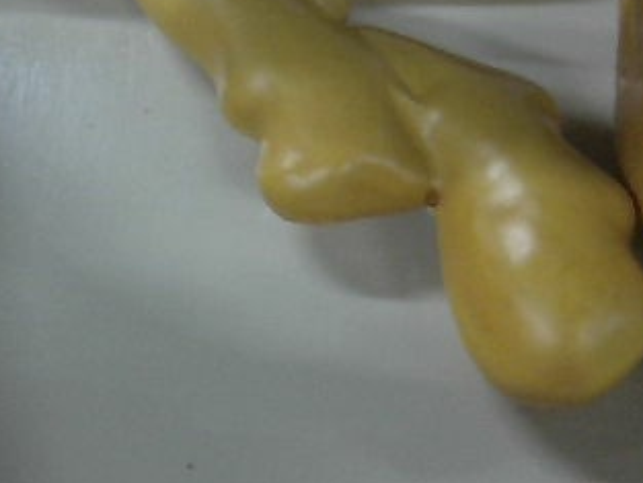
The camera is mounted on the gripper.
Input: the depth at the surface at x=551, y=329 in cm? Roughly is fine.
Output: 17
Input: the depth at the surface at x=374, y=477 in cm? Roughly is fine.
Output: 19
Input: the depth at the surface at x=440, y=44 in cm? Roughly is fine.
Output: 23
